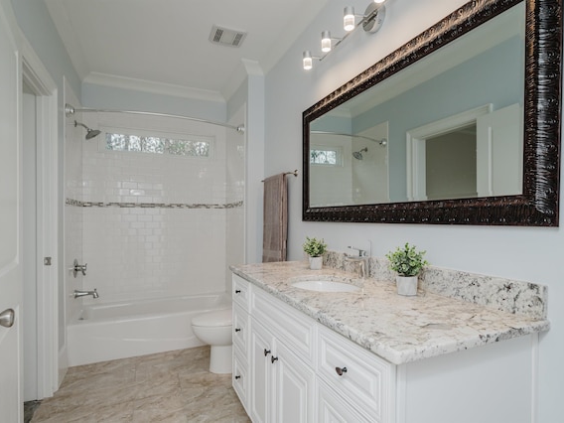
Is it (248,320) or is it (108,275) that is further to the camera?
(108,275)

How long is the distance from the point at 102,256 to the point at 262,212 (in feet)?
6.06

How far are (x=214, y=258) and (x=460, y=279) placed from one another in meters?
3.23

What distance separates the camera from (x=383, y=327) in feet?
3.09

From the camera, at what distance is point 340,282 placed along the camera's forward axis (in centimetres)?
174

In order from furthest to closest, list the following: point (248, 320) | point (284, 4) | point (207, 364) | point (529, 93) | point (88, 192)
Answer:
point (88, 192) > point (207, 364) > point (284, 4) > point (248, 320) > point (529, 93)

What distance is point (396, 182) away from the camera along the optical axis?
1.56 meters

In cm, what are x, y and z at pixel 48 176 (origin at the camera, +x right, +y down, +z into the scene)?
(-157, -24, 236)

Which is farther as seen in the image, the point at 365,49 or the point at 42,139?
the point at 42,139

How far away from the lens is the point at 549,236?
0.97 metres

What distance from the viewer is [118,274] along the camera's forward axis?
370 centimetres

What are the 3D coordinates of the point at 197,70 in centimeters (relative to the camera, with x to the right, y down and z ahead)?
(-82, -137, 332)

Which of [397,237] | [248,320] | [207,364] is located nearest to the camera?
[397,237]

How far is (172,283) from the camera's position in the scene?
391 cm

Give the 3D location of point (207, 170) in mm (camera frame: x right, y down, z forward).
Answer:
(-881, -487, 4061)

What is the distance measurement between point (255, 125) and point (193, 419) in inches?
91.8

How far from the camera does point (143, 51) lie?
2.95 metres

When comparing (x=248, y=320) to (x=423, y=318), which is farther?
(x=248, y=320)

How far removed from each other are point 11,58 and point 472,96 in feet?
5.58

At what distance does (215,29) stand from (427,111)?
188 cm

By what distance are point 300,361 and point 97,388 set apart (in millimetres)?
1894

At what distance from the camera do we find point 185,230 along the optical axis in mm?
3978

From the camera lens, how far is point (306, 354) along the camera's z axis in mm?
1225
